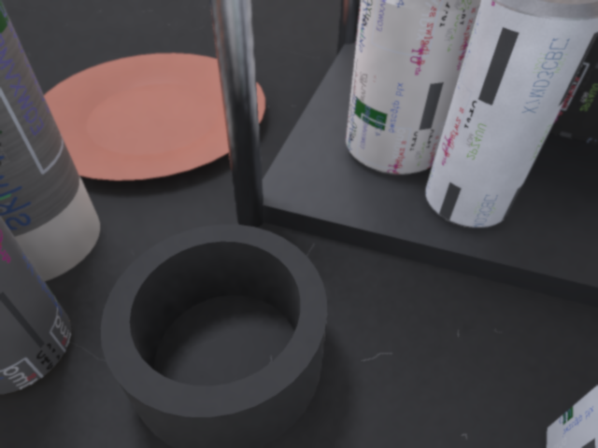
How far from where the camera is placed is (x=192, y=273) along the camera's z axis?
23.8 centimetres

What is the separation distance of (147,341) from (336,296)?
10.7 centimetres

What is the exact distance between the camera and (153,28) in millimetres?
517

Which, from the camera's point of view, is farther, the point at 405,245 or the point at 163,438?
the point at 405,245

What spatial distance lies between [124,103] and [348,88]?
0.20 metres

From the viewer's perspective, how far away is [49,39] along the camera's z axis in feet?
1.62

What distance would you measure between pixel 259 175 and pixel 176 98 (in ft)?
0.59

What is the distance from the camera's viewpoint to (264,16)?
546mm

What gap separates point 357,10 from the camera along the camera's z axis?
43.6 cm

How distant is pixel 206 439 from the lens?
184 millimetres

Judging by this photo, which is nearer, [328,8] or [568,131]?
[568,131]

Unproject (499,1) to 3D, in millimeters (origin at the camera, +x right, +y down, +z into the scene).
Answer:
(87, -97, 193)

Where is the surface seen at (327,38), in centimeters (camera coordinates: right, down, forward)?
(3.2, -21.1, 50.4)

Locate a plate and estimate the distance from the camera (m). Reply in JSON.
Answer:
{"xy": [143, 116], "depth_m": 0.383}

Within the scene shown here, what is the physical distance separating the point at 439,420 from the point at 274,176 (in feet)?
0.59

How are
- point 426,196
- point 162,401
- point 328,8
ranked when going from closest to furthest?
point 162,401
point 426,196
point 328,8

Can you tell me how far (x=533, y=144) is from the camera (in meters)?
0.23

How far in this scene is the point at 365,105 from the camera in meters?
0.28
